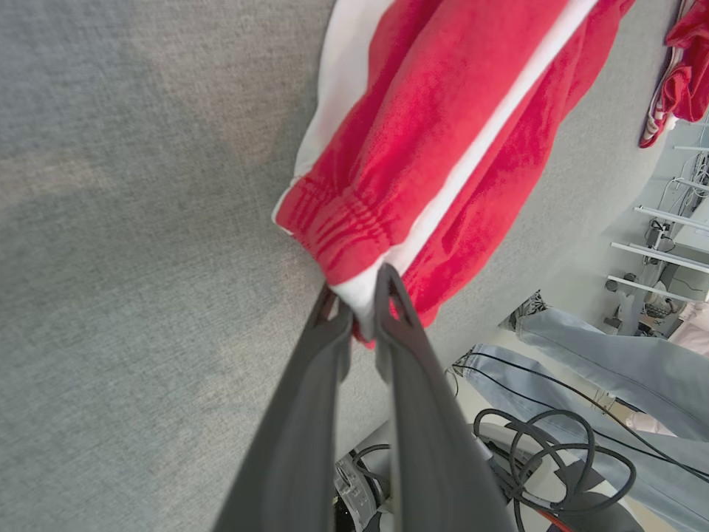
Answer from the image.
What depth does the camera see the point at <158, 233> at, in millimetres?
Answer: ~118 millimetres
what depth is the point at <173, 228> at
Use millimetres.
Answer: ~120 millimetres
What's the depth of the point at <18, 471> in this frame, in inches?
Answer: ~4.7 inches
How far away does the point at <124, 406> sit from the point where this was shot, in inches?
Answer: ~5.3 inches
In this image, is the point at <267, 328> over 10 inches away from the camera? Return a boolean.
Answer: False
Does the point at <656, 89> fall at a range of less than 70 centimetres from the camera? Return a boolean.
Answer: True
